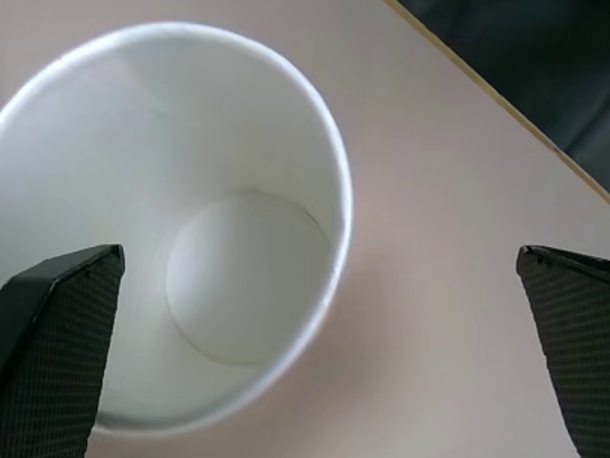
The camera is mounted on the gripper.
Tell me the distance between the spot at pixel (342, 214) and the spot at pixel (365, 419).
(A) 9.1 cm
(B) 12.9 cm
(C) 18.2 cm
(A) 9.1 cm
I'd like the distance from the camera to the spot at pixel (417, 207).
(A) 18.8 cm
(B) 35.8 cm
(A) 18.8 cm
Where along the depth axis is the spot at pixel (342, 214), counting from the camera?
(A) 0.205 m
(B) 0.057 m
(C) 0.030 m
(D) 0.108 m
(D) 0.108 m
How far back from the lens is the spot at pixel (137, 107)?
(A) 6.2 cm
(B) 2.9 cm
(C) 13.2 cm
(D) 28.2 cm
(C) 13.2 cm
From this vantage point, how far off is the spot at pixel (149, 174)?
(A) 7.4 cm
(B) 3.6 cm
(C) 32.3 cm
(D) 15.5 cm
(D) 15.5 cm
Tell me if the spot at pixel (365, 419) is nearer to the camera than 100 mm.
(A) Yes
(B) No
(B) No
